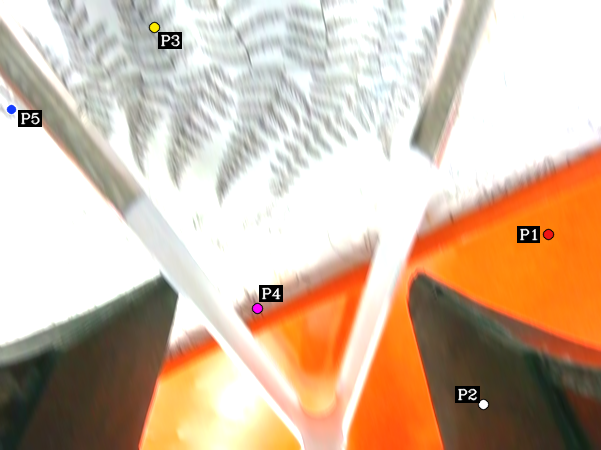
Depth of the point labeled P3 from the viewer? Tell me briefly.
12.5 cm.
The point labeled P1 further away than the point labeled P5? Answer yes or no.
Yes.
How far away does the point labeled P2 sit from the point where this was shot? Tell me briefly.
I'd say 9.0 cm.
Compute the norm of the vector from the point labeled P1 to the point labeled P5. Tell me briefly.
Around 21.8 cm, point to point.
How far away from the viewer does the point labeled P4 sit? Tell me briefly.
Around 18.8 cm.
